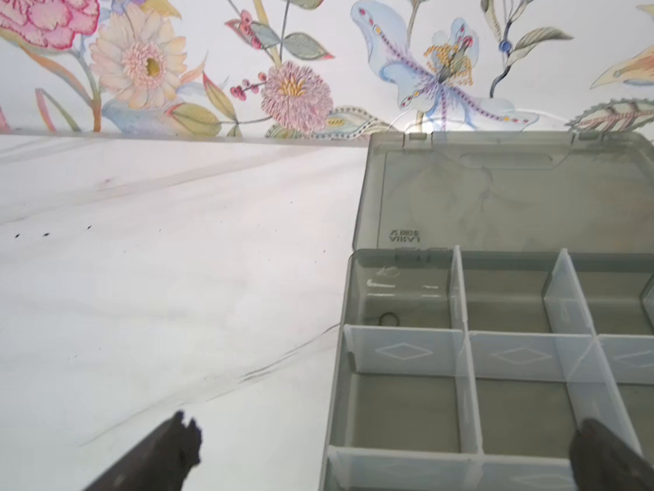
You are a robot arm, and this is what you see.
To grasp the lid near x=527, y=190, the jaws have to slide right.
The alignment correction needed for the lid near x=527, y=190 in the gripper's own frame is 15.2 cm to the right and 6.2 cm down.
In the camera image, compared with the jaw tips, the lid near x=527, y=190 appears higher.
